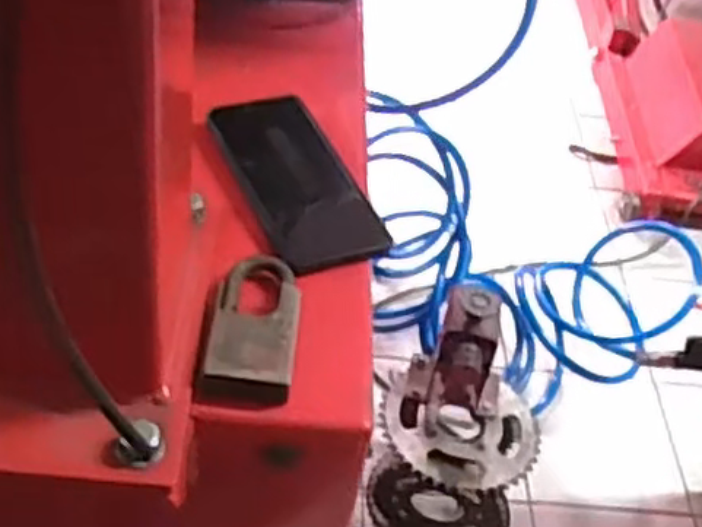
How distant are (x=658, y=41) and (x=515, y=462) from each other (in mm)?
972

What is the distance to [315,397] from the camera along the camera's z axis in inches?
20.60

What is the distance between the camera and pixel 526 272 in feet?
3.779

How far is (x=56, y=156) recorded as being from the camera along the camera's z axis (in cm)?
33.5

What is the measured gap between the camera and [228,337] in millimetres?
514

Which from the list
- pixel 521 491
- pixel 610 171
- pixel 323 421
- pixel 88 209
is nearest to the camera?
pixel 88 209

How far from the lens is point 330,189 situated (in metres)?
0.641

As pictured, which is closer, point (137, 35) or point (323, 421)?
point (137, 35)

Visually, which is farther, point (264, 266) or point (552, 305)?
point (552, 305)

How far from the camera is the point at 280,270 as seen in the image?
566mm

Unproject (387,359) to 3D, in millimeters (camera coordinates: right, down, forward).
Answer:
(46, 122, 1185)

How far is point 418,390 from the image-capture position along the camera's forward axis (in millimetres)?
994

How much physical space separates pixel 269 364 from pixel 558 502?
69.3 centimetres

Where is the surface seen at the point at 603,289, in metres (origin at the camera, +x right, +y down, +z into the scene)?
(0.311, 0.032, 1.164)

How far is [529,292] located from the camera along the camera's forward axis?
1146mm

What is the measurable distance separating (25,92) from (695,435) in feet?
3.518

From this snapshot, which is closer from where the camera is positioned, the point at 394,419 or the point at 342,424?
the point at 342,424

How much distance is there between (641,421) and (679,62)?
2.143ft

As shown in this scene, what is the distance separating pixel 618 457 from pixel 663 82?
68.7 cm

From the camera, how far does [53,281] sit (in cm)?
35.5

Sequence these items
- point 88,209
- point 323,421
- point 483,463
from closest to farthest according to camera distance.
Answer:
1. point 88,209
2. point 323,421
3. point 483,463

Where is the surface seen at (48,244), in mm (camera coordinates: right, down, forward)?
(-114, -7, 349)

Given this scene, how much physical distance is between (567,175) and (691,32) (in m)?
0.421
